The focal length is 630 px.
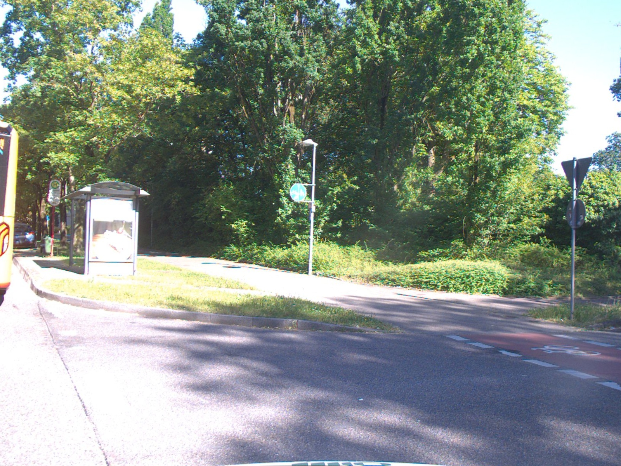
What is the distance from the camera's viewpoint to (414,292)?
1751 centimetres

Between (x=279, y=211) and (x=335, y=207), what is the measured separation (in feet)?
8.07

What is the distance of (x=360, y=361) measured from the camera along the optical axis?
762 centimetres

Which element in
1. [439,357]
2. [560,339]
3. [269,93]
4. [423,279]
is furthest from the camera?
[269,93]

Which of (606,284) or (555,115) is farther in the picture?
(555,115)

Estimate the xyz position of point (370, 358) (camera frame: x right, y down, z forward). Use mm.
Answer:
(749, 1494, 7852)

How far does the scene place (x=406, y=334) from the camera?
10305 mm

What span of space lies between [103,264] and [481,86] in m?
13.1

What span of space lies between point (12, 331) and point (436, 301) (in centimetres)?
982

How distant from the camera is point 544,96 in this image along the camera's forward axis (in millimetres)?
33213

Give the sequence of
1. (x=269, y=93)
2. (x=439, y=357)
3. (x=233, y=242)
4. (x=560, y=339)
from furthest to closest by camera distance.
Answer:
(x=233, y=242), (x=269, y=93), (x=560, y=339), (x=439, y=357)

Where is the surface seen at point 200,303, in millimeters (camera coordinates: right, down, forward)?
(-2103, 1280, 11936)

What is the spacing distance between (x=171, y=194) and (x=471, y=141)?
2279cm

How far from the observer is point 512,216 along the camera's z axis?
23.3m

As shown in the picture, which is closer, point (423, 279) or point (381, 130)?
point (423, 279)

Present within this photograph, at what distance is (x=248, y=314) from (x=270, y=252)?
15.2 metres

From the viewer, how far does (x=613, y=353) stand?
900 cm

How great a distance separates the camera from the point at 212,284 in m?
17.0

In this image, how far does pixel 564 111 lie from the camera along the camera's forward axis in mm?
30913

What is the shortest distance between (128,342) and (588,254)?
17393 mm

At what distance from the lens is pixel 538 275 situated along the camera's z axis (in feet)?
59.3

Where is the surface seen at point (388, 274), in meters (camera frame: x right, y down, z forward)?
(2.41, 1.22, 19.33)
